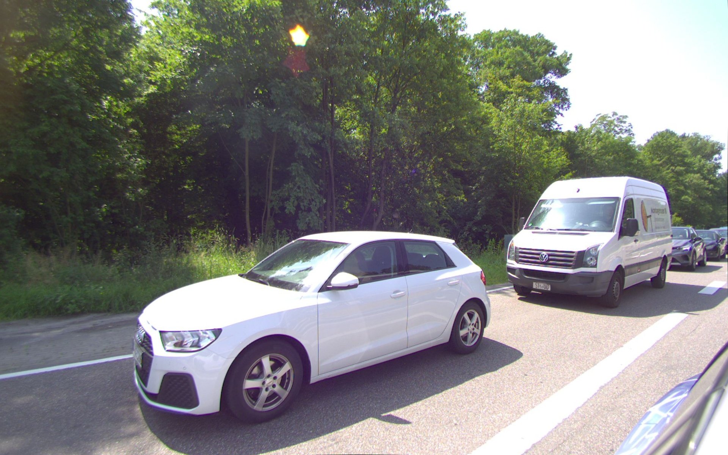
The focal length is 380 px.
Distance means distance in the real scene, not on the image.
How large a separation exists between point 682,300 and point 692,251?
24.3 ft

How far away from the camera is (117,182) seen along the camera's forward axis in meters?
12.0

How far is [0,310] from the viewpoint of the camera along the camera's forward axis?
5970 millimetres

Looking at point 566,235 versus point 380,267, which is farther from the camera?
point 566,235

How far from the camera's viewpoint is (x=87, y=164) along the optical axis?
1020 centimetres

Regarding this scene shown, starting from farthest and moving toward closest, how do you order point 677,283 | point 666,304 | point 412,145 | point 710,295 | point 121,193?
1. point 412,145
2. point 121,193
3. point 677,283
4. point 710,295
5. point 666,304

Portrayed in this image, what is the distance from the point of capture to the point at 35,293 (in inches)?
245

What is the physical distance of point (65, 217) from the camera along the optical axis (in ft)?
32.2

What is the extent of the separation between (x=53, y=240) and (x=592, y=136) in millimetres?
45002

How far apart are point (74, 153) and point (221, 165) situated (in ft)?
35.7

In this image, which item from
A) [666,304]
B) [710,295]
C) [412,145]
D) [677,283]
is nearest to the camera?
[666,304]

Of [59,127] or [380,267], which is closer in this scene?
[380,267]

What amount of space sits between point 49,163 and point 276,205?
6.06 metres

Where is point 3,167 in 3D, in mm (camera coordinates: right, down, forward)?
(-8103, -1222, 8571)

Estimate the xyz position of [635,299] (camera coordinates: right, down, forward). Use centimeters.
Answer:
(561, 150, 765)

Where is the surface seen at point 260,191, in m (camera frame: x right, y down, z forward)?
(-3.99, -1.23, 15.22)

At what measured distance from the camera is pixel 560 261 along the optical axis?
702cm

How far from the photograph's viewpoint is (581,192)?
26.7 ft

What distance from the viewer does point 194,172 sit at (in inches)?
600

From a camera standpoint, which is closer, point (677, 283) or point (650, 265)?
point (650, 265)

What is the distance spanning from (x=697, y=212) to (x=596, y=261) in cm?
8175

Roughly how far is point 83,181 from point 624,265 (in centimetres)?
1311

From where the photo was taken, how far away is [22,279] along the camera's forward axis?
7.60 m
